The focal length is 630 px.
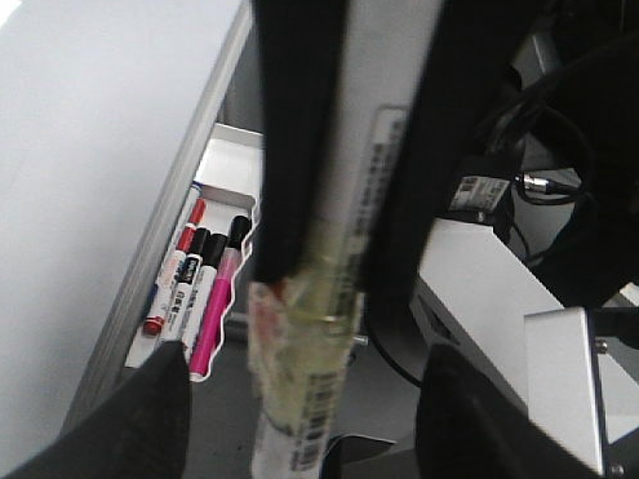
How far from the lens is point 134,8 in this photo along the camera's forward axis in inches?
17.73

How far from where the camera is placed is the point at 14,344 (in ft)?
1.057

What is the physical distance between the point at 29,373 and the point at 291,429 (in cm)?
25.2

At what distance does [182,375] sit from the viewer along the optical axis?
0.327 feet

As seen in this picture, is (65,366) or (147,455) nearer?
(147,455)

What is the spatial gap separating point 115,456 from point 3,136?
0.315m

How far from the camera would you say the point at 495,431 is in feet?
0.283

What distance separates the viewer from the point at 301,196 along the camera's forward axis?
4.01 inches

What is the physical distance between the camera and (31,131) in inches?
14.03

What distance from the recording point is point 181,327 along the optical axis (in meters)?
0.549

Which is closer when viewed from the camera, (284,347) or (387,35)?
(387,35)

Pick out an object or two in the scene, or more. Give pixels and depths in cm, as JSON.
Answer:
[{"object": "marker", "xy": [328, 350], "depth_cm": 11.1}]

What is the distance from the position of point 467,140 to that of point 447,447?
48 mm

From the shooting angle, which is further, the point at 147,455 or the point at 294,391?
the point at 294,391

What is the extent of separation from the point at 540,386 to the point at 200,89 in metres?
0.358

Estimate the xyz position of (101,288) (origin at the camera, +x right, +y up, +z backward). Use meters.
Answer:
(-0.127, -0.028, -0.372)

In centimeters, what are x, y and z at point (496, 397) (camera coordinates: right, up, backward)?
(2.6, -2.3, -9.6)

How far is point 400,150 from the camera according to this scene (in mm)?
99
